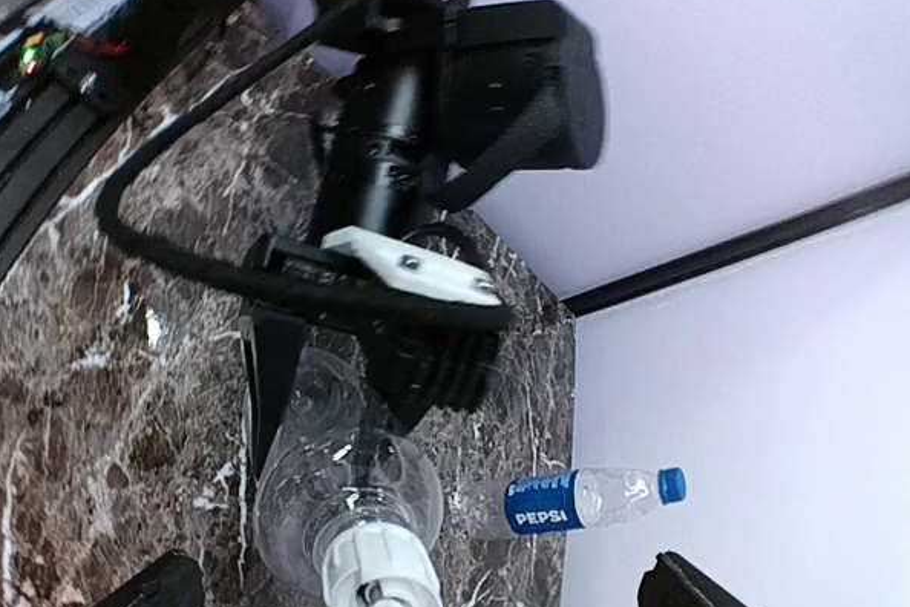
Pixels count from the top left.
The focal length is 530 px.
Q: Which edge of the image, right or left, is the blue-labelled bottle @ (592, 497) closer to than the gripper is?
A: right
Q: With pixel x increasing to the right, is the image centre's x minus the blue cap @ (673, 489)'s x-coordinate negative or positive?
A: negative
